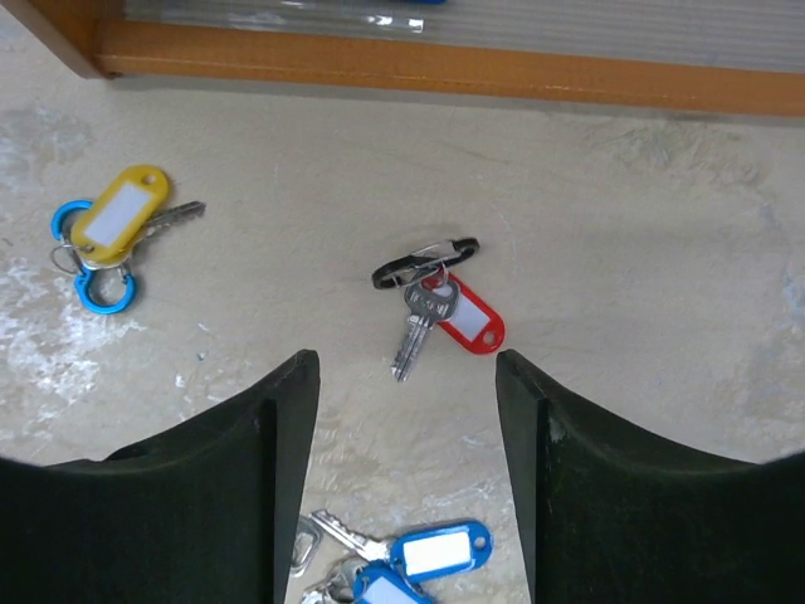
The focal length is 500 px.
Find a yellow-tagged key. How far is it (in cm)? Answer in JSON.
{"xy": [105, 233], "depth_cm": 20.5}
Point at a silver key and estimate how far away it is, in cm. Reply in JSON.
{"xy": [372, 550], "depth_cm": 22.4}
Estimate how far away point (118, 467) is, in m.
0.060
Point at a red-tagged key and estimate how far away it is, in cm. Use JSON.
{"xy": [476, 326], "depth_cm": 23.4}
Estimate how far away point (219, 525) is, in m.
0.073
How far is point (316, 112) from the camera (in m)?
0.230
